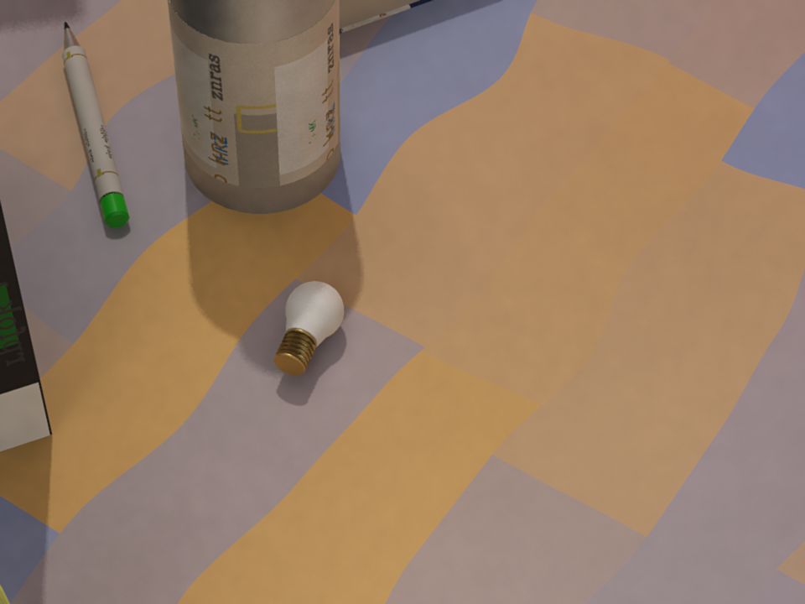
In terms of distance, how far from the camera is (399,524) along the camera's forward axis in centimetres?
66.0

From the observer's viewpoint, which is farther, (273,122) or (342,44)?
(342,44)

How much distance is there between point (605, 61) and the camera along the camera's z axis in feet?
2.592

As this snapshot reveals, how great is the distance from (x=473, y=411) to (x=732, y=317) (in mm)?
103

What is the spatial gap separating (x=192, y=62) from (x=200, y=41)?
0.047 feet

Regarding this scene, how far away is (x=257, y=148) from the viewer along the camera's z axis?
711mm

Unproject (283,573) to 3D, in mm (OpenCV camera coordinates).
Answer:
(-39, 88, 649)

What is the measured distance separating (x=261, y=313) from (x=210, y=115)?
0.072 m

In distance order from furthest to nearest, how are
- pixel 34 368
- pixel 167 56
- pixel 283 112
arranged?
pixel 167 56
pixel 283 112
pixel 34 368

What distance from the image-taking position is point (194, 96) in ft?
2.301

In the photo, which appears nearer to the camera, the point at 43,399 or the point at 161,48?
the point at 43,399

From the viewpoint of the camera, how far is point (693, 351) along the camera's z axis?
2.314 feet

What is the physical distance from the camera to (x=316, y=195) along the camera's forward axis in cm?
74.5

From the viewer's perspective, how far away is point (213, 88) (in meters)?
0.690

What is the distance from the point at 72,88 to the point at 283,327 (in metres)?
0.137

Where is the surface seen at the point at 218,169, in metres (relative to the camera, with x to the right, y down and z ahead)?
(-0.067, -0.048, 0.725)

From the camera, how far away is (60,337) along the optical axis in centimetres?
70.4

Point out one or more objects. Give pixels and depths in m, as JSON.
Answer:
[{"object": "pen", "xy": [94, 132], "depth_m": 0.750}]
